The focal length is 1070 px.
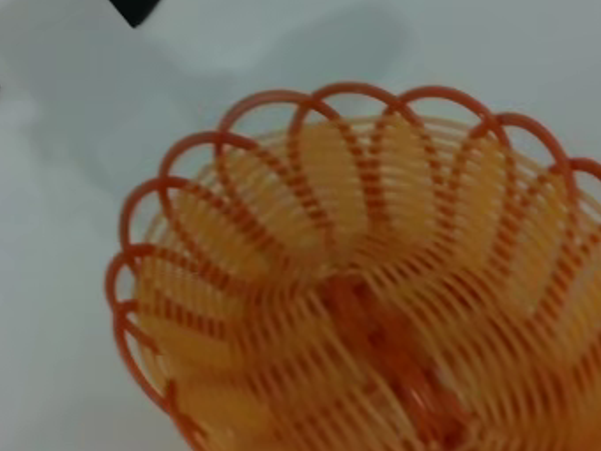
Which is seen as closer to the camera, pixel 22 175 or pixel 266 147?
pixel 266 147

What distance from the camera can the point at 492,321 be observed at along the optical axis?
0.995 ft

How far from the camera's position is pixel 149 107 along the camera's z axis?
465mm

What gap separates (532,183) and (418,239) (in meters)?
0.043

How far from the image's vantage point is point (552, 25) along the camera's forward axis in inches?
17.64

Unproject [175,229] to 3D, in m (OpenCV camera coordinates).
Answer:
(-0.038, 0.001, 0.325)

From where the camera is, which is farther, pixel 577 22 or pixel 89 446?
pixel 577 22

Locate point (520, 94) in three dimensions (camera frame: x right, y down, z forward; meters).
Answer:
(0.085, -0.050, 0.418)

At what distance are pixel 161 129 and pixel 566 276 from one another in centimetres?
21.4

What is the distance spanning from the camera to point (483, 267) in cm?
31.2

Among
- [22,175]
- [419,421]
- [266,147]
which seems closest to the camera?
[419,421]

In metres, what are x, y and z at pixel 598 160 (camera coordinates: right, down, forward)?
(0.105, -0.023, 0.380)

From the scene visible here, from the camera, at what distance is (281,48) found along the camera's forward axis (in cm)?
47.9

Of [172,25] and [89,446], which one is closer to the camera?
[89,446]

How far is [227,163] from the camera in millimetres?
341

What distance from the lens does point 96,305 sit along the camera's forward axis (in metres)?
0.377

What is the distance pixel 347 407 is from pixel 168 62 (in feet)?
0.791

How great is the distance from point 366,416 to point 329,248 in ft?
0.211

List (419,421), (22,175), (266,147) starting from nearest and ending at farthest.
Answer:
(419,421) → (266,147) → (22,175)

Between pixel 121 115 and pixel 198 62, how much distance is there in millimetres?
45

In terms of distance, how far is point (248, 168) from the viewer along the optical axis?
34.3 cm

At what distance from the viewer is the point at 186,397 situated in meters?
0.291

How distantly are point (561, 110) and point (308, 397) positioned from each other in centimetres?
17.0
